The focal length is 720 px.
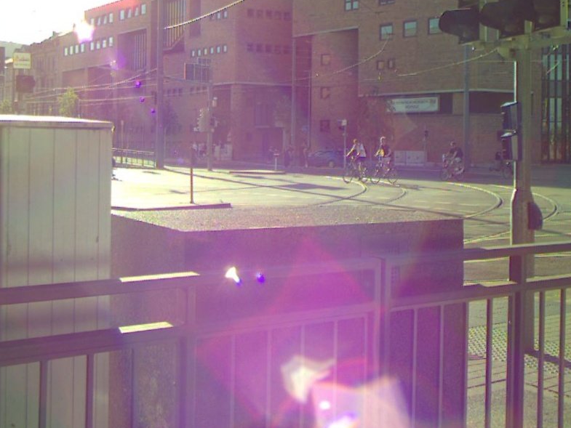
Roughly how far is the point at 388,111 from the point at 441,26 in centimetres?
6526

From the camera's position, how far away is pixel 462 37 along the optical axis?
546cm

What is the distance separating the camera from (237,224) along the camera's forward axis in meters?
13.5

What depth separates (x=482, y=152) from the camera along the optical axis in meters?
65.7

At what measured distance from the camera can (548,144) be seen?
228ft

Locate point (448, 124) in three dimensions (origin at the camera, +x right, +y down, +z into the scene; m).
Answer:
(14.12, -7.73, 66.15)

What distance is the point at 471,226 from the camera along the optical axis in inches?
558

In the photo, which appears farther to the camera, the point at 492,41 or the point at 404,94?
the point at 404,94

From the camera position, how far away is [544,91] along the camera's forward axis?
6911 cm

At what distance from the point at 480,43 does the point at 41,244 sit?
23.7ft

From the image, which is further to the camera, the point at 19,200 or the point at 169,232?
the point at 19,200

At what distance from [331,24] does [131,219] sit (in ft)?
207

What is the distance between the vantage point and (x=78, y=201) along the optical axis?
18.1 metres

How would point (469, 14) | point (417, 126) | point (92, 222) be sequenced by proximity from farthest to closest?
point (417, 126), point (92, 222), point (469, 14)

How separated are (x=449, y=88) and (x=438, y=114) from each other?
96.5 inches

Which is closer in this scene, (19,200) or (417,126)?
(19,200)

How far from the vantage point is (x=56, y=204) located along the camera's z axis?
16790mm

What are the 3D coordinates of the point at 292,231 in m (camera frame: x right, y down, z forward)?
(0.09, 0.28, 12.70)

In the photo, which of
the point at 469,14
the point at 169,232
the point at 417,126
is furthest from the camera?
the point at 417,126

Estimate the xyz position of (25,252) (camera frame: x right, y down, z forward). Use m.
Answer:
(-3.64, 0.54, 9.72)

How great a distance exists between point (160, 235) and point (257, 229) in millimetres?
1889

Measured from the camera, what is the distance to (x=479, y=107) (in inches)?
2555

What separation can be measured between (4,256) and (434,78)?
61.1 meters
